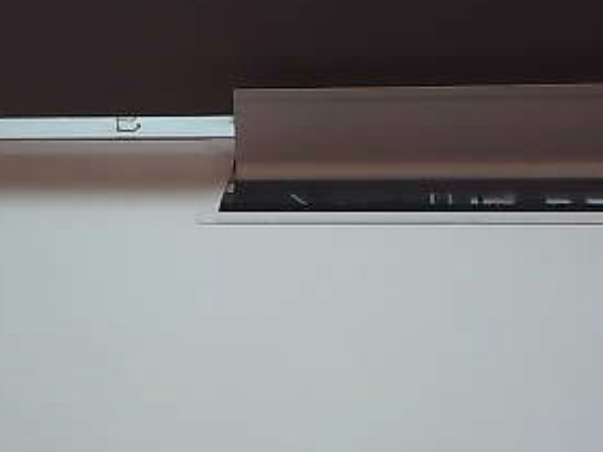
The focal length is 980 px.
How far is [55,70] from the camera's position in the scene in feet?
2.331

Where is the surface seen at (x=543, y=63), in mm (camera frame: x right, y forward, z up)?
(170, 693, 114)

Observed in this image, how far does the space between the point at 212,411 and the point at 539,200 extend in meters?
0.291

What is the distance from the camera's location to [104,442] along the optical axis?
0.425m

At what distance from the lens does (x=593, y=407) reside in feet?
1.426

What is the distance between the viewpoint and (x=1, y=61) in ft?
2.325

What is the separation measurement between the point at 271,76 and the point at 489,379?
1.068ft

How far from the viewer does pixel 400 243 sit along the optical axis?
0.590 m

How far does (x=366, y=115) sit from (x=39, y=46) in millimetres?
242

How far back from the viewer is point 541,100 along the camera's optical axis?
67.9cm

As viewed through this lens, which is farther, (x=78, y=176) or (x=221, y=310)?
(x=78, y=176)

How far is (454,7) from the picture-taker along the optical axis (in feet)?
2.219

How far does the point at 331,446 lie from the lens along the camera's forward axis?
0.416 metres

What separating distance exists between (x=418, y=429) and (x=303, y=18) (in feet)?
1.154

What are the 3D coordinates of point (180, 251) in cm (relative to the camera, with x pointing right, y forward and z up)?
(-7.3, 59.1, -1.6)

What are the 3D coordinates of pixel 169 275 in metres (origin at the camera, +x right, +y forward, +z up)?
(-0.076, 0.565, -0.029)

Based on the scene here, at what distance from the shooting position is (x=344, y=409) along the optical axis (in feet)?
1.438

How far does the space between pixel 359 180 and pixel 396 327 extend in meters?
0.200

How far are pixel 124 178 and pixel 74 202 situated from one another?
51 millimetres
